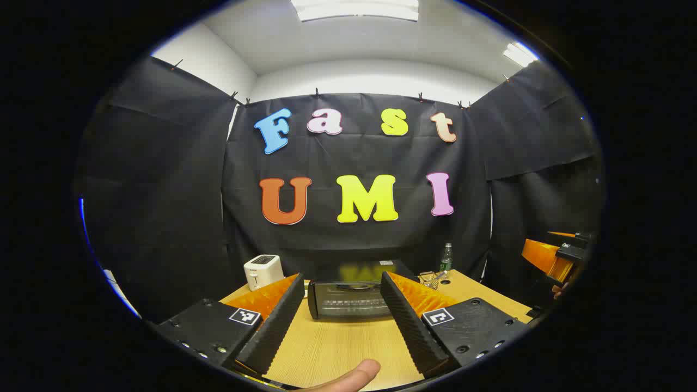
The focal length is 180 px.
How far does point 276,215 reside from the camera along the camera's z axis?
2.908ft

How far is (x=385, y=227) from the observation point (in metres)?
0.89

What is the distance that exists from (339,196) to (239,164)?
2.082ft

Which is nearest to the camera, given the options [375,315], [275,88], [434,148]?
[375,315]

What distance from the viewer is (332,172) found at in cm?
94.0

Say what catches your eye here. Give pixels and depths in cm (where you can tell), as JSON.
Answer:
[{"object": "electric oven", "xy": [348, 298], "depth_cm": 42.1}, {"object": "wire rack", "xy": [430, 279]}, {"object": "bottle", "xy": [446, 257], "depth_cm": 65.0}]

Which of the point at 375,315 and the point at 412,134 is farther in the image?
the point at 412,134

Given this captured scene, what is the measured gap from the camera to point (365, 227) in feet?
2.91

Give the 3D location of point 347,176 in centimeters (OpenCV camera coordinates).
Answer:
(0.3, -14.0, 92.7)

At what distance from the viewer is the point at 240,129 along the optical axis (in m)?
0.91

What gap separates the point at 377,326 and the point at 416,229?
0.63m

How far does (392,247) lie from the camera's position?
0.87 meters

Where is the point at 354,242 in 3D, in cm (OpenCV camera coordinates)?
(4.2, 24.9, 87.4)

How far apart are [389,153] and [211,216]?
1090 mm

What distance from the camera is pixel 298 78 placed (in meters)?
1.25

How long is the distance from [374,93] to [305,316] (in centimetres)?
148.7

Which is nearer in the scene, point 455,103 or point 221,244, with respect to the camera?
point 221,244

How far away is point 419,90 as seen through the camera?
1.04 metres
